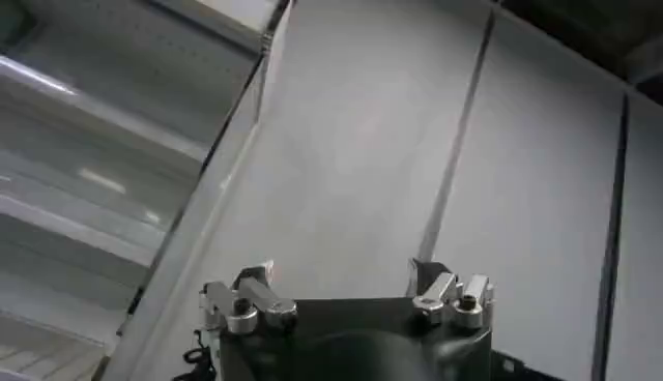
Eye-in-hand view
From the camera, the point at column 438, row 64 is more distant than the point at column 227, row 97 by sixty centimetres.
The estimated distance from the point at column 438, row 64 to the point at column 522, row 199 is ninety-three centimetres.
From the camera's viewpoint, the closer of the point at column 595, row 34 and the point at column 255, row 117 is the point at column 255, row 117.
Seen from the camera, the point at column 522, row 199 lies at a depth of two hundred one centimetres.
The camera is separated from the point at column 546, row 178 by two hundred seven centimetres.
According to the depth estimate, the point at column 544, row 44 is two hundred twenty-five centimetres from the camera.
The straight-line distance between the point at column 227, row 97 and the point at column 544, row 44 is two hundred ten centimetres.
